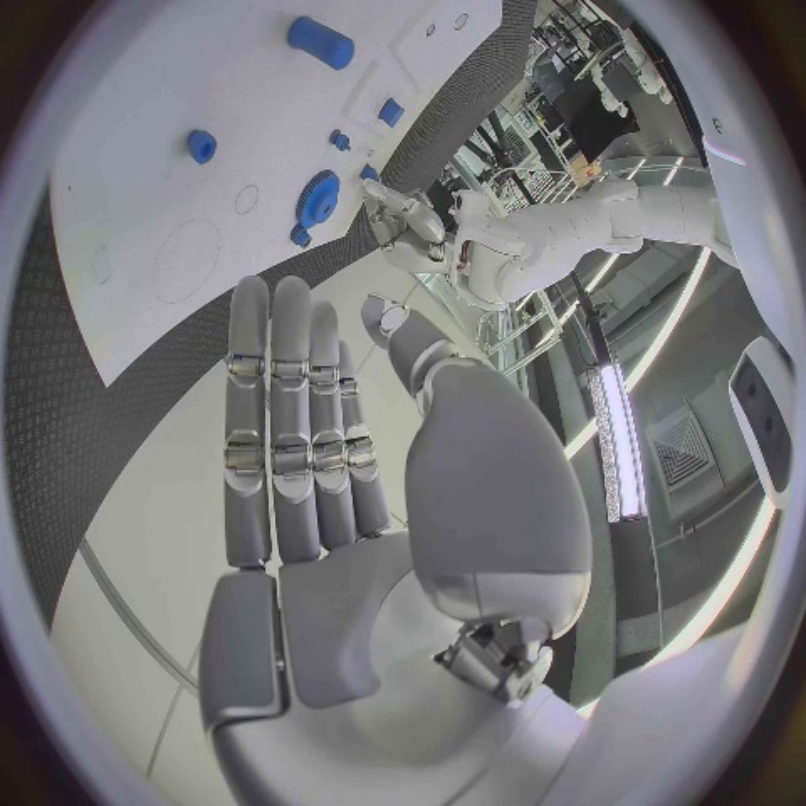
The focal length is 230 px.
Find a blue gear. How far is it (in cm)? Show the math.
Location: (318, 202)
Edge pixels: (303, 225), (334, 174)
Apparent size = sqrt((334 - 303)^2 + (225 - 174)^2) = 60 px
True size: about 5.9 cm
Depth = focal length * true size / apparent size = 230 * 5.9 / 60 = 22.6 cm
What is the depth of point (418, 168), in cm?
42.0
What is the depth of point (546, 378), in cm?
278.9
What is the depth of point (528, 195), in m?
0.613
